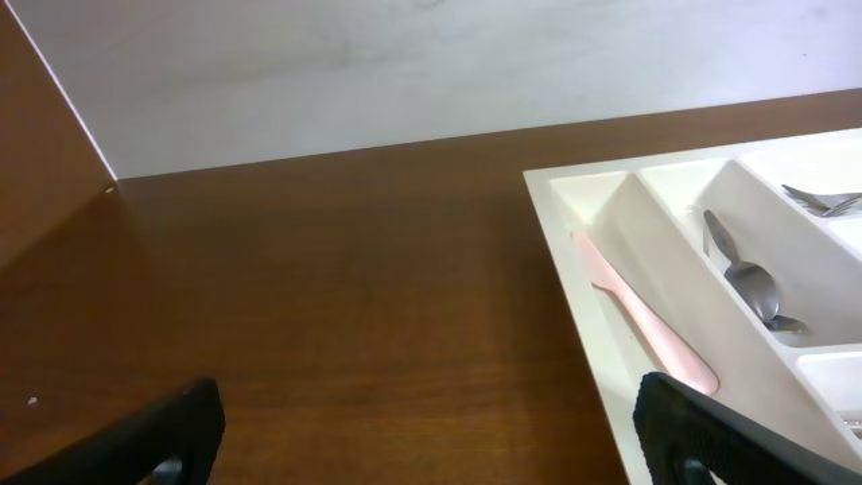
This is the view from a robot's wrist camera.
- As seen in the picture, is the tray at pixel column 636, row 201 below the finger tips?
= no
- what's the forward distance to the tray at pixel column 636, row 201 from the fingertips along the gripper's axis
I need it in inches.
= 10.9
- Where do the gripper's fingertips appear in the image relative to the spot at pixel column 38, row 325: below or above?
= below
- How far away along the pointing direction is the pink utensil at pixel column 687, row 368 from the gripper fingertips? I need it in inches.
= 5.4
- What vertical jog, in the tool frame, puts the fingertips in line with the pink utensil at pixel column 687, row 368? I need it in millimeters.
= down by 116
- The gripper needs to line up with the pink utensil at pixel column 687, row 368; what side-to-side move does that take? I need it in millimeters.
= right by 159
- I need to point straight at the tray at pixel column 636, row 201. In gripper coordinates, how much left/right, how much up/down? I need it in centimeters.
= right by 17.3 / down by 5.8
